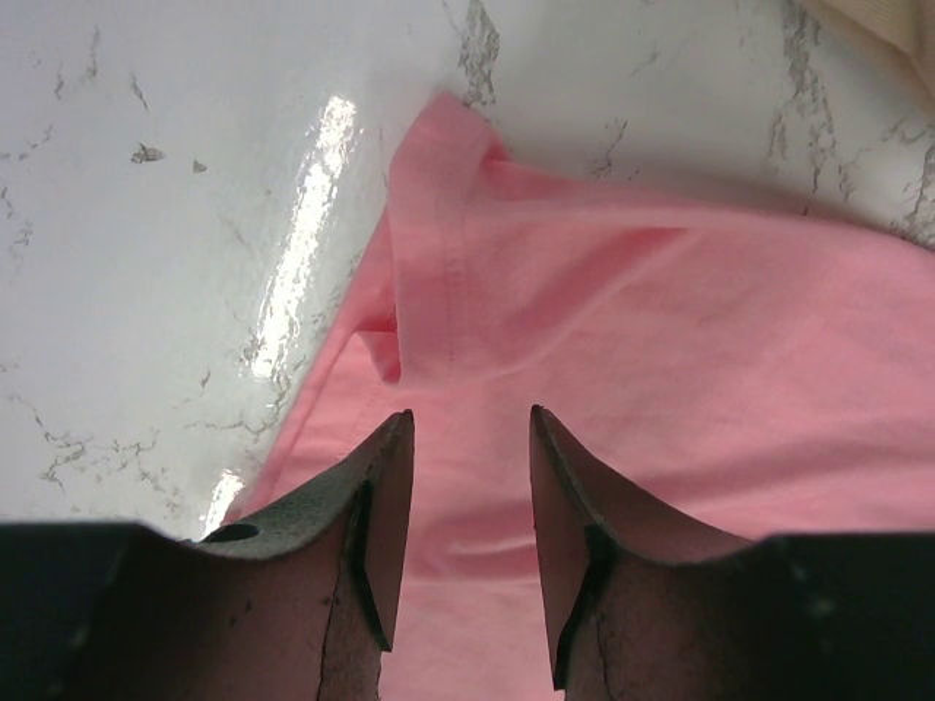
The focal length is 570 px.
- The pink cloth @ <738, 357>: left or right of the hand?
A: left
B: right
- B
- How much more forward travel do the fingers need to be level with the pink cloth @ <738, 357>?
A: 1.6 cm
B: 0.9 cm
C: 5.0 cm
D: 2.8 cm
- C
